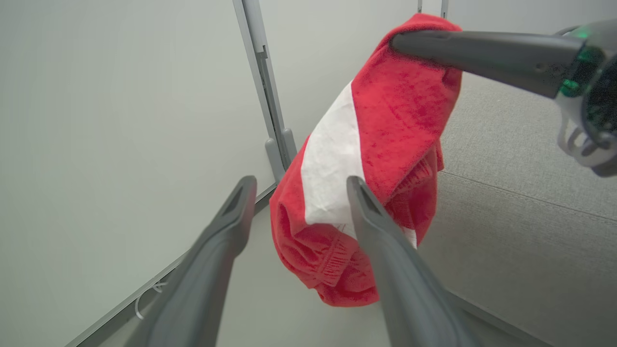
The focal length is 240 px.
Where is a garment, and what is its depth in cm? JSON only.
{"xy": [373, 139], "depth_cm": 12.0}
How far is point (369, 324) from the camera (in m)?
0.486
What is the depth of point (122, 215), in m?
0.497
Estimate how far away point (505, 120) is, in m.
0.369
